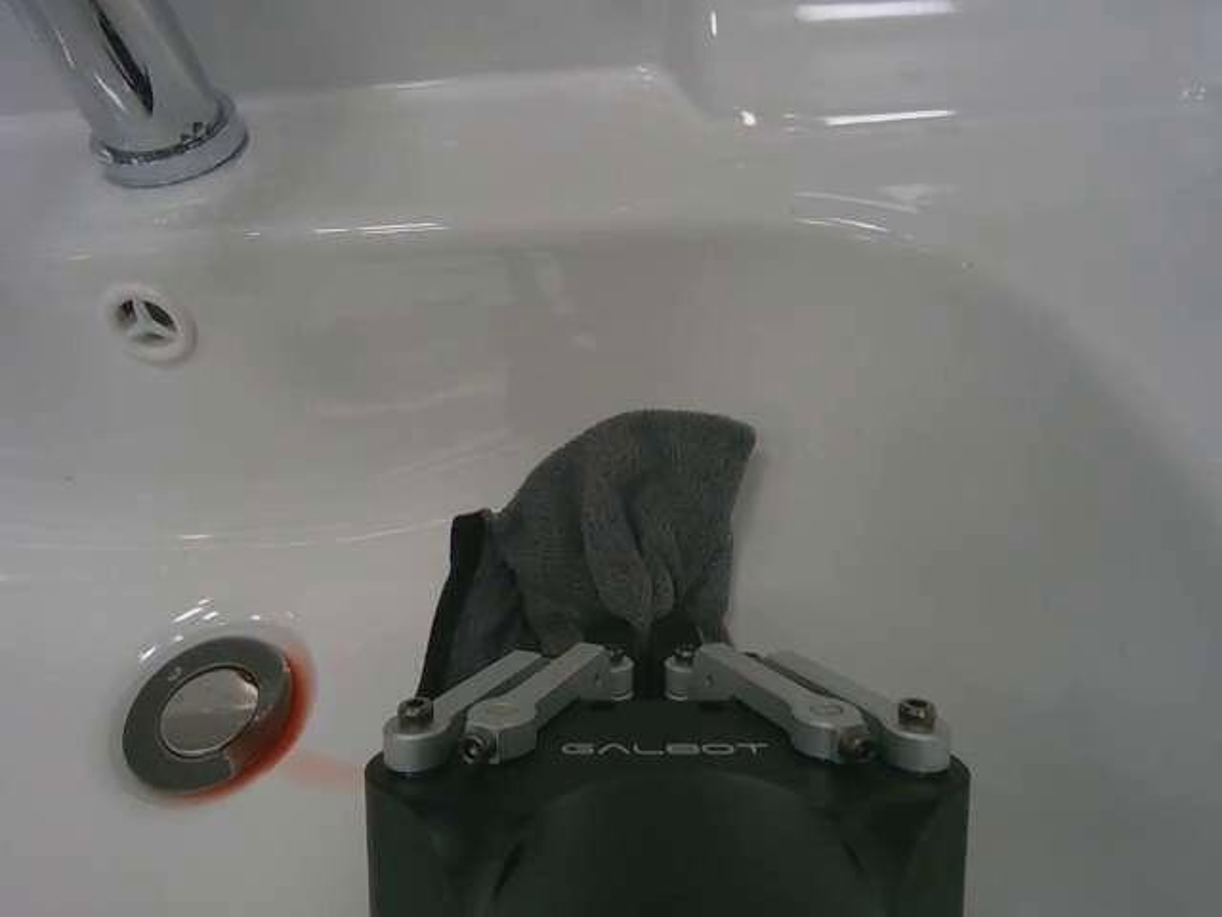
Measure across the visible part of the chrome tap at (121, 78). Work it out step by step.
Actual size ≈ 3.8 cm
Opposite edges: (77, 103), (188, 43)
Apparent size = sqrt((188 - 77)^2 + (103 - 43)^2) = 126 px
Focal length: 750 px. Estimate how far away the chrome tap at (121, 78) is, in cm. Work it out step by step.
Distance from the camera = focal length * actual size / apparent size = 750 * 3.8 / 126 = 22.6 cm
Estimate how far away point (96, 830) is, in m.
0.240
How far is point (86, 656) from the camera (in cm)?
27.1
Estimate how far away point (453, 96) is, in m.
0.257
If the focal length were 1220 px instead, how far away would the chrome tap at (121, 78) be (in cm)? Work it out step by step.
Distance from the camera = focal length * actual size / apparent size = 1220 * 3.8 / 126 = 36.8 cm
